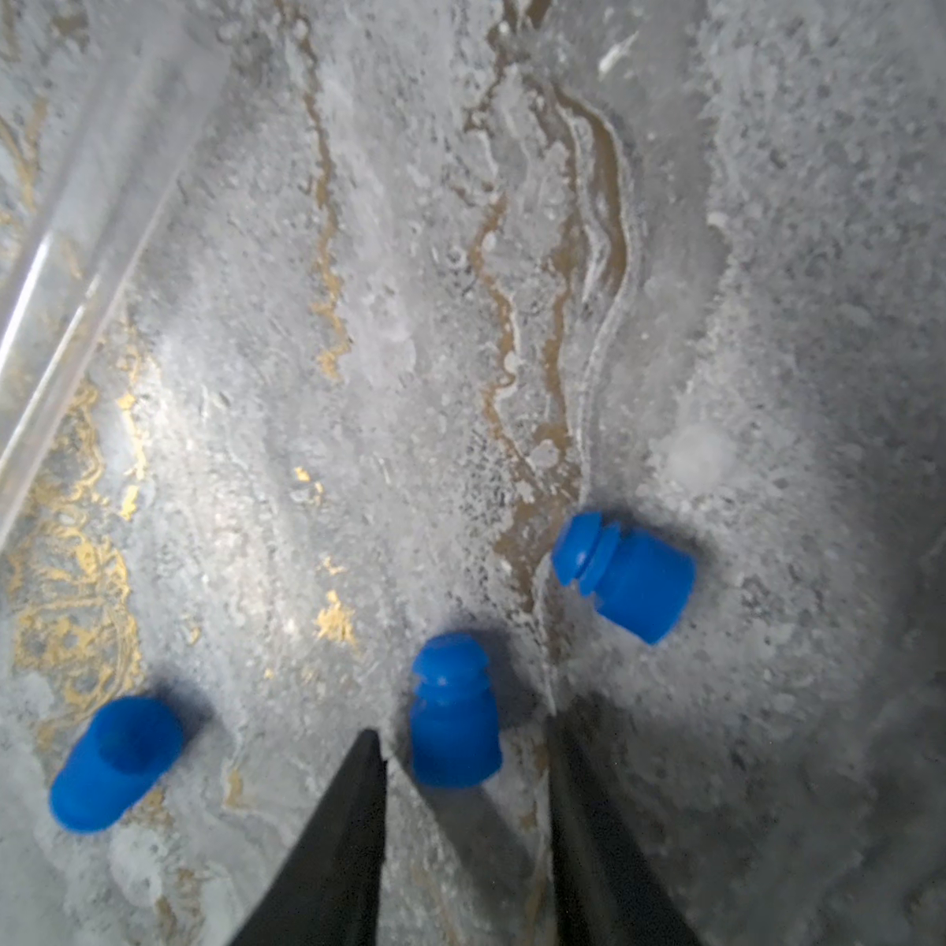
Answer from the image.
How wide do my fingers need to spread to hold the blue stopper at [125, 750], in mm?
15 mm.
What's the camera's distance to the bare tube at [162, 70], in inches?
3.6 in.
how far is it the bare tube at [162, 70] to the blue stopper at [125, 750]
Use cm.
11.2 cm.
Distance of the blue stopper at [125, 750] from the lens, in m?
0.094 m.
